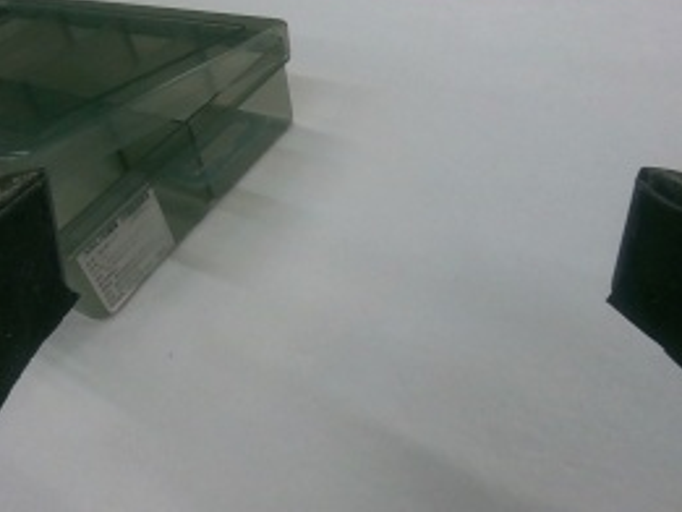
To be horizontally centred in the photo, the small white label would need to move right.
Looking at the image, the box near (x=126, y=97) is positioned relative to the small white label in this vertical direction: up.
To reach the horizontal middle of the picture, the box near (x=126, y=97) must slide right.
